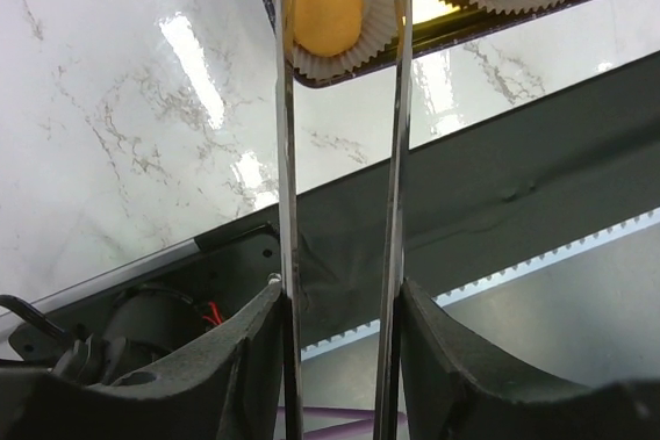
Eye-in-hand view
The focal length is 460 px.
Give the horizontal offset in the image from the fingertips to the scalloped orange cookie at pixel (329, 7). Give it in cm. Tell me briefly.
Looks like 0.6 centimetres left.
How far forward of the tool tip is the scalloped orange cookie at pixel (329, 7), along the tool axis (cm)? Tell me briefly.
Close to 15.7 centimetres.
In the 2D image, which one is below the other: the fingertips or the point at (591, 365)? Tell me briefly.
In the 2D image, the point at (591, 365) is below the fingertips.
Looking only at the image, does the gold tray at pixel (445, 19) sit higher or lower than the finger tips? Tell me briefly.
In the image, the gold tray at pixel (445, 19) appears higher than the finger tips.
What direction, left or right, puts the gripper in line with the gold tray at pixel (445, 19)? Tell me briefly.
The gold tray? right.
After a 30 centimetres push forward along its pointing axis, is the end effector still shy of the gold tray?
no
